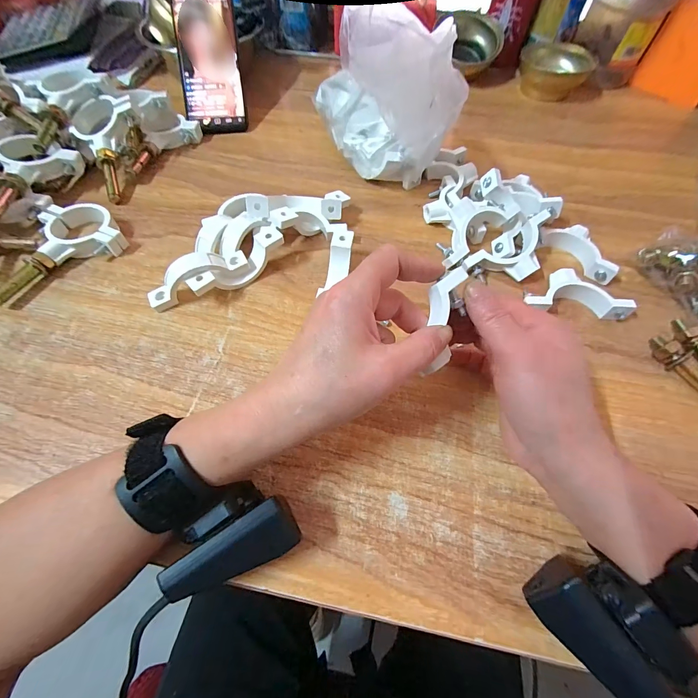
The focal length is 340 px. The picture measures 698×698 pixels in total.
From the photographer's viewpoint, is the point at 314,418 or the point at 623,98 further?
the point at 623,98

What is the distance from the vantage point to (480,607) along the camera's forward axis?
0.638 feet

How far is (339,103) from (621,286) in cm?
35.0

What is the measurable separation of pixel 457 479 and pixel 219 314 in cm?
23.0

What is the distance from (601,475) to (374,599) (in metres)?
0.139

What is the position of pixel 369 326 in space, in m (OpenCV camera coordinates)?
(0.010, -0.011, 0.177)

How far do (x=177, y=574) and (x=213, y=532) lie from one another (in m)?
0.024

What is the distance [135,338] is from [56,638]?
0.195 meters

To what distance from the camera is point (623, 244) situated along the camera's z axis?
0.343 metres

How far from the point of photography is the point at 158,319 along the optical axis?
29.2 cm

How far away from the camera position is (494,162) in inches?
16.71

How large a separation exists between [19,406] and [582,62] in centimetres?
77.0

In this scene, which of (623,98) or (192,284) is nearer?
(192,284)

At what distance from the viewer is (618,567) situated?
0.174 meters

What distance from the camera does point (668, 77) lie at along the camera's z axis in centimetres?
50.7

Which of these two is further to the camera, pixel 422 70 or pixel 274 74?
pixel 274 74

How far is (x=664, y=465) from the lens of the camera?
0.780ft

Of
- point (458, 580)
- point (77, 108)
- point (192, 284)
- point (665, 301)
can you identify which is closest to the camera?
point (458, 580)

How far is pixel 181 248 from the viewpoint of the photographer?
336 mm

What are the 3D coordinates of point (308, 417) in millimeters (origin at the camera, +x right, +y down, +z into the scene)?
(-21, 35, 170)

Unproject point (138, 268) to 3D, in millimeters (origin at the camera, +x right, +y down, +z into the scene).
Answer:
(-201, -76, 323)

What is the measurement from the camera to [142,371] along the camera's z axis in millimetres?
266

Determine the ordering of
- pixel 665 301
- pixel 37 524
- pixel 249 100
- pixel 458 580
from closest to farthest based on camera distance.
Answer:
pixel 37 524 < pixel 458 580 < pixel 665 301 < pixel 249 100
